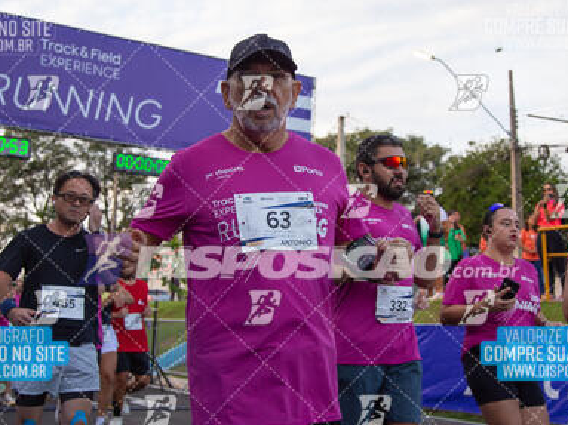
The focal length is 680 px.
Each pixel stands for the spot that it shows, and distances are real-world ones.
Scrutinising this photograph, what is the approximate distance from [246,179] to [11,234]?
112 ft

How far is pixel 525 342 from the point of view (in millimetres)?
5007

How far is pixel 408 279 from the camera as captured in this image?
4.39 metres

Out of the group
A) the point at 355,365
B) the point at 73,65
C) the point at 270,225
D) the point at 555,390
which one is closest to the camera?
the point at 270,225

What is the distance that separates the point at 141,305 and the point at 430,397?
4.36m

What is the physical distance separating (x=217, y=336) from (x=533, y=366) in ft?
10.7

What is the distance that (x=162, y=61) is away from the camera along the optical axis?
1208 cm

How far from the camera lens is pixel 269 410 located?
2.25 metres

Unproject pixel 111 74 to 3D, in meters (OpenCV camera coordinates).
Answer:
(-2.88, -2.30, 11.41)

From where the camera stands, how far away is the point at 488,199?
36.2 m

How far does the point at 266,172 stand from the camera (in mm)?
2498

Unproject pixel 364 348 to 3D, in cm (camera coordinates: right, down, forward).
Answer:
(49, 84, 420)

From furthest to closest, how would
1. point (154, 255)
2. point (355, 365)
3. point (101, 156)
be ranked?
1. point (101, 156)
2. point (355, 365)
3. point (154, 255)

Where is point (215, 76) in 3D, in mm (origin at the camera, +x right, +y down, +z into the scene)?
(-1278, -2551, 12800)

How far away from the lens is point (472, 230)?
131 ft

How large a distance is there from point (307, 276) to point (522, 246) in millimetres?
11330

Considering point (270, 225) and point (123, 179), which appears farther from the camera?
point (123, 179)

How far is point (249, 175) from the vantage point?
2.47 m

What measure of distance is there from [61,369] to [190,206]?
8.53ft

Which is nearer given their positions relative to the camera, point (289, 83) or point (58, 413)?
point (289, 83)

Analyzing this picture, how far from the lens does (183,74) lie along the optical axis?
12.3 metres

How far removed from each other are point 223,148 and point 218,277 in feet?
1.62

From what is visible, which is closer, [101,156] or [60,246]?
[60,246]
